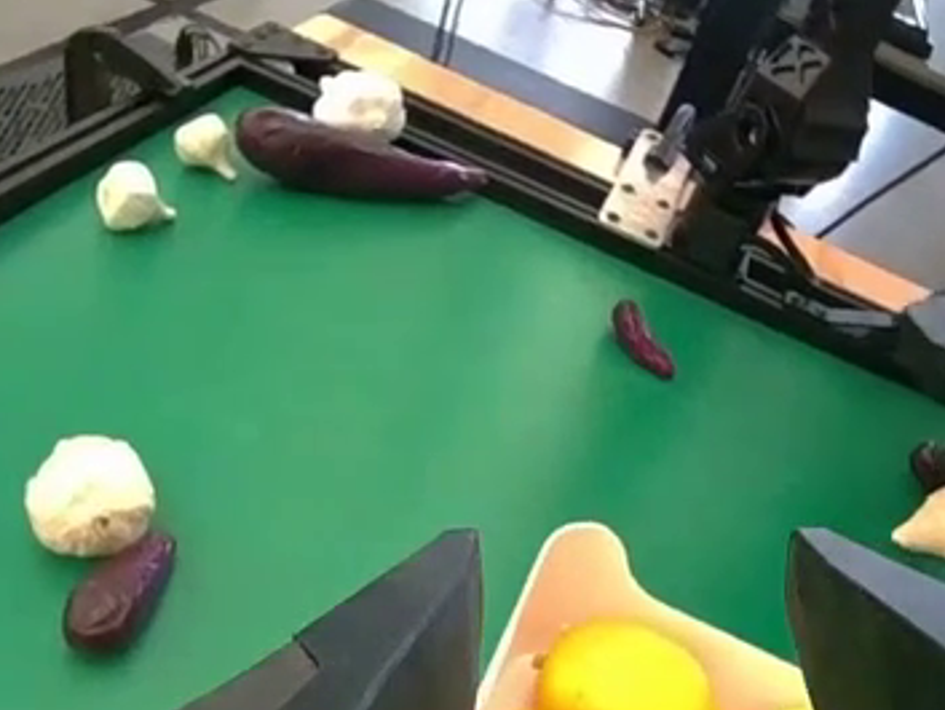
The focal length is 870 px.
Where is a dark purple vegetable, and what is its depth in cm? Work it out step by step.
Location: (325, 159)
Opposite edges: (236, 132), (446, 197)
Apparent size = sqrt((446 - 236)**2 + (197 - 132)**2) = 220 px
True size ~ 13.9 cm
Depth = focal length * true size / apparent size = 870 * 13.9 / 220 = 55.0 cm
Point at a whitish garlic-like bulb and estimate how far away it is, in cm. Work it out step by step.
Location: (932, 531)
Opposite edges: (943, 488), (943, 558)
Apparent size = 558 - 488 = 70 px
True size ~ 3.9 cm
Depth = focal length * true size / apparent size = 870 * 3.9 / 70 = 48.5 cm
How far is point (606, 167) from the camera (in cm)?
71.9
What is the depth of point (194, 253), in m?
0.49
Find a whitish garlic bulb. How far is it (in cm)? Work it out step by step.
Location: (129, 204)
Opposite edges: (123, 161), (140, 226)
Apparent size = sqrt((140 - 123)**2 + (226 - 161)**2) = 67 px
True size ~ 3.5 cm
Depth = focal length * true size / apparent size = 870 * 3.5 / 67 = 45.4 cm
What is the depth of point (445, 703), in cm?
8.5
